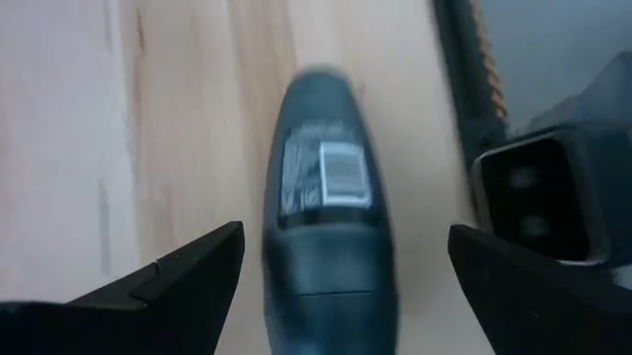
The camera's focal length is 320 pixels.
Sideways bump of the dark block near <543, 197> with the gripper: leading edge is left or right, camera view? right
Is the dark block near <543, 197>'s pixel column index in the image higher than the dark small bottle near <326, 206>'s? yes
